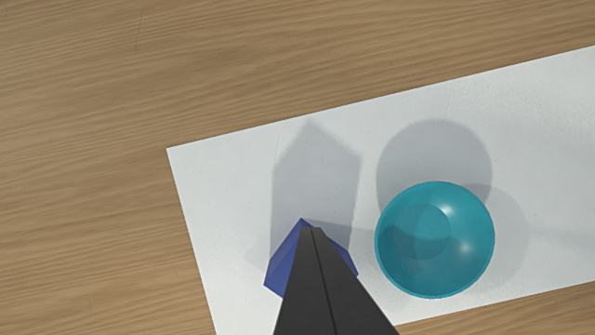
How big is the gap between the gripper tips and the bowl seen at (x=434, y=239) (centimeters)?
I estimate 18.4 centimeters.
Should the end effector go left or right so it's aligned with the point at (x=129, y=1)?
My answer: left.
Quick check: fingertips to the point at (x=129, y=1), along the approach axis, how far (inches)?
5.7 inches or so.
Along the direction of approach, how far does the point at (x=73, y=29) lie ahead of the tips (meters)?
0.143 meters forward.
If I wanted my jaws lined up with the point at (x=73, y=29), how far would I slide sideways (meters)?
Roughly 0.222 meters to the left for the point at (x=73, y=29).
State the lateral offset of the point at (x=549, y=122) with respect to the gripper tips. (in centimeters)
That's 24.3 centimeters to the right.
